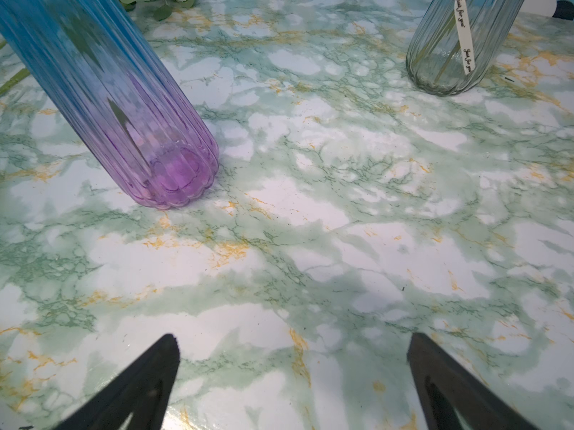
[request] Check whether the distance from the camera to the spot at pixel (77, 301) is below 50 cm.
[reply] yes
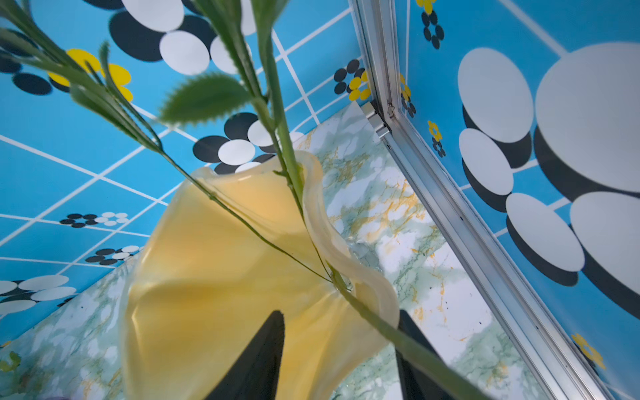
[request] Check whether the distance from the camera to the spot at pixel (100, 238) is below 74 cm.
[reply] yes
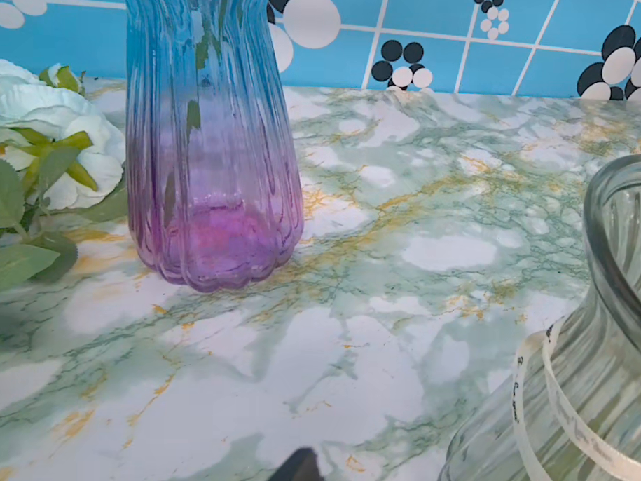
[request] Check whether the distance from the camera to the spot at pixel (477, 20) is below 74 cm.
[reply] yes
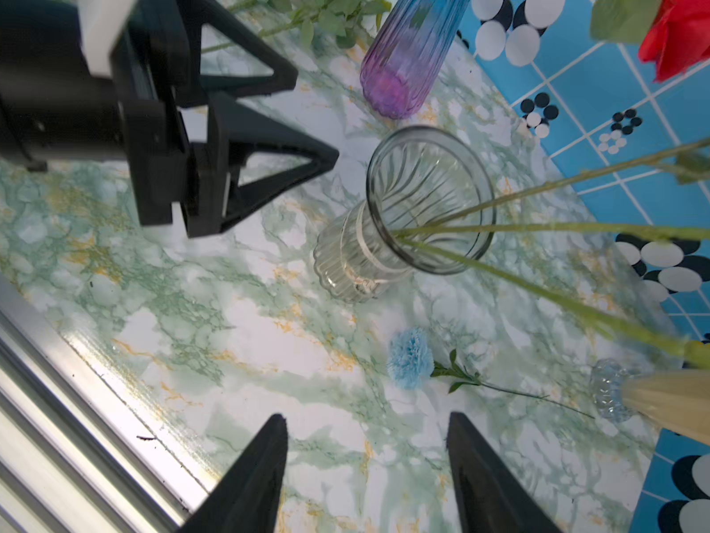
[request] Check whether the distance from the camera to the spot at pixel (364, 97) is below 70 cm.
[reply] yes
